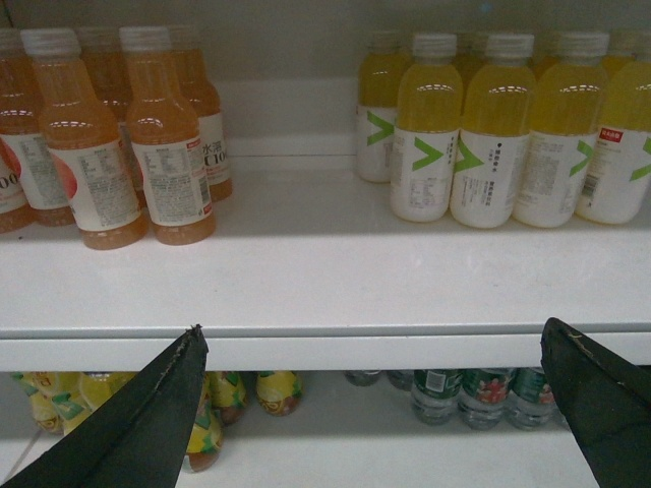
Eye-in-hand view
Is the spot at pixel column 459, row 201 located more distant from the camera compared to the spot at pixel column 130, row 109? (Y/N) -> Y.
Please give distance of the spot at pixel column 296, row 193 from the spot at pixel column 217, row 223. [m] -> 0.117 m.
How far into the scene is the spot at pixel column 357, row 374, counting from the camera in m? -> 0.620 m.
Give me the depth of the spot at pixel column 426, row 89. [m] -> 0.381 m.
